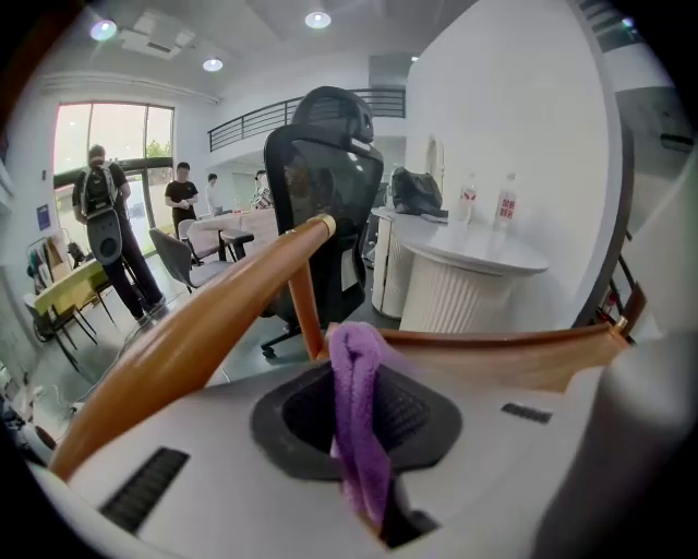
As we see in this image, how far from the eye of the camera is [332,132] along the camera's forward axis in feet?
1.116

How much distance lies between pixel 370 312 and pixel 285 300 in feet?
2.887

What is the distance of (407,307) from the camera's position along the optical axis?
476mm

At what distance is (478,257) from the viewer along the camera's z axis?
217 millimetres

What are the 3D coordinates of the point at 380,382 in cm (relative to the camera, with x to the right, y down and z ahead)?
(1.7, 5.6, 7.9)

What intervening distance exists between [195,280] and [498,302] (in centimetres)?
142.1

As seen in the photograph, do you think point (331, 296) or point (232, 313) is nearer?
point (232, 313)

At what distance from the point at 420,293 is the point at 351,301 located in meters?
0.341

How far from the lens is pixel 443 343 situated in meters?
0.173

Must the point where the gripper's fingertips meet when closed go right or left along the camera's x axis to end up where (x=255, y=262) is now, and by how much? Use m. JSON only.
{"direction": "left", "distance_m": 0.061}

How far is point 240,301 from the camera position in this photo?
2.72 inches

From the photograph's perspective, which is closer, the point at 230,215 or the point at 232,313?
the point at 232,313

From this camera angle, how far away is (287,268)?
10.3cm

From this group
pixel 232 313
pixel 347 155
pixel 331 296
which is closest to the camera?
pixel 232 313

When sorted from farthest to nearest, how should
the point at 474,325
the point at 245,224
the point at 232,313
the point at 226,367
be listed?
1. the point at 245,224
2. the point at 226,367
3. the point at 474,325
4. the point at 232,313

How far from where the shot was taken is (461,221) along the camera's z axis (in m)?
0.596

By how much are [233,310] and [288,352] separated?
1021 millimetres

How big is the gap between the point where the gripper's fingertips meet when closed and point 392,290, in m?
1.036

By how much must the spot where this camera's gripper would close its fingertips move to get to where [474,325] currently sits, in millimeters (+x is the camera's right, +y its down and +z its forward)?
(283, 58, 209)

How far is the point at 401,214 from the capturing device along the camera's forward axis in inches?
29.51

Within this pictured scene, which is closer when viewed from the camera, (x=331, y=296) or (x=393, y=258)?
(x=331, y=296)

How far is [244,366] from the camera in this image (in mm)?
798

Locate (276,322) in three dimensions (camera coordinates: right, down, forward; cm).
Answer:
(-54.1, 33.4, 114.6)

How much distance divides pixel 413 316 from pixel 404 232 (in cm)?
23.4

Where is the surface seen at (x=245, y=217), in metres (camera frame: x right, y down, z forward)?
(-0.768, -0.447, 1.070)

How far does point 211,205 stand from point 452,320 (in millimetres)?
4376

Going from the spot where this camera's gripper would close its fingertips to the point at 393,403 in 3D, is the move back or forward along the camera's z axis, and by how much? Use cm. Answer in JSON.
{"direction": "back", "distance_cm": 4.0}
